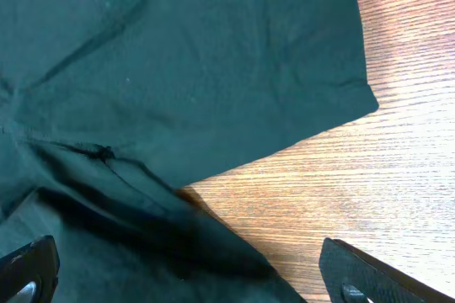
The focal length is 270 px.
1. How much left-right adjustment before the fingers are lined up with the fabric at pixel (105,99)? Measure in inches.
Approximately 3.0 inches left.
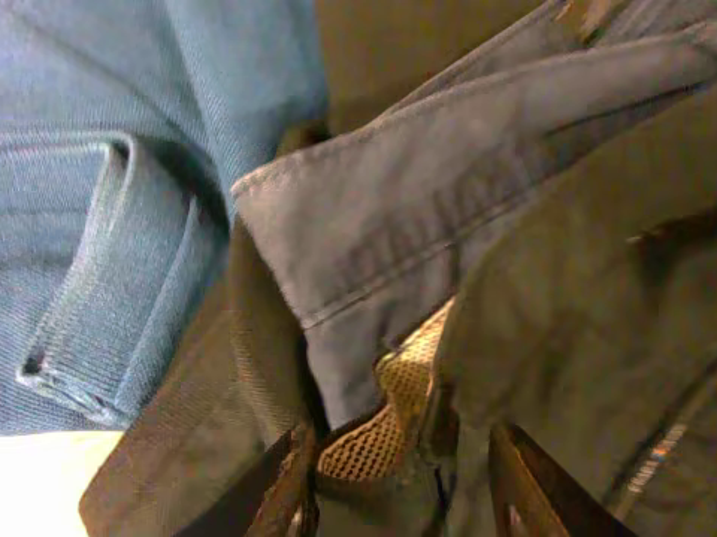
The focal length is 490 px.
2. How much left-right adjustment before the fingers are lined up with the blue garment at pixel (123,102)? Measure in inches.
Approximately 3.4 inches left.
